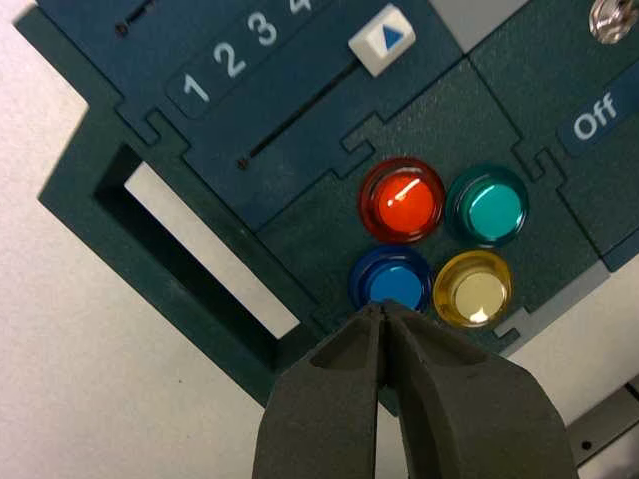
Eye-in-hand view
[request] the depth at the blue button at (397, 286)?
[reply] 16.2 cm.
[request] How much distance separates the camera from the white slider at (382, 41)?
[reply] 13.7 cm.
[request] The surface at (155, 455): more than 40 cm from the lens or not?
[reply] No.
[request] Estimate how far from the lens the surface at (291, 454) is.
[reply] 7.0 cm.
